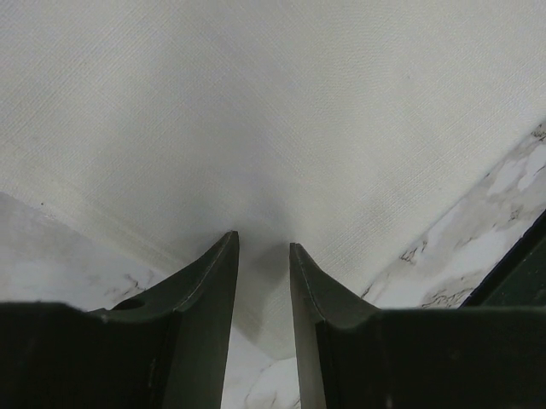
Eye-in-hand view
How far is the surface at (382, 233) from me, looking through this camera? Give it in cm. 17.7 cm
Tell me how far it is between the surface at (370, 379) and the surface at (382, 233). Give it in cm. 14.6 cm
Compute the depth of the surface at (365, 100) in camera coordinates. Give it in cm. 14.2 cm
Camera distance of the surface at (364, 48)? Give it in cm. 13.3 cm
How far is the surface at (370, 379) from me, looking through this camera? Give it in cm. 3.9 cm
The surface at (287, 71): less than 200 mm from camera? yes
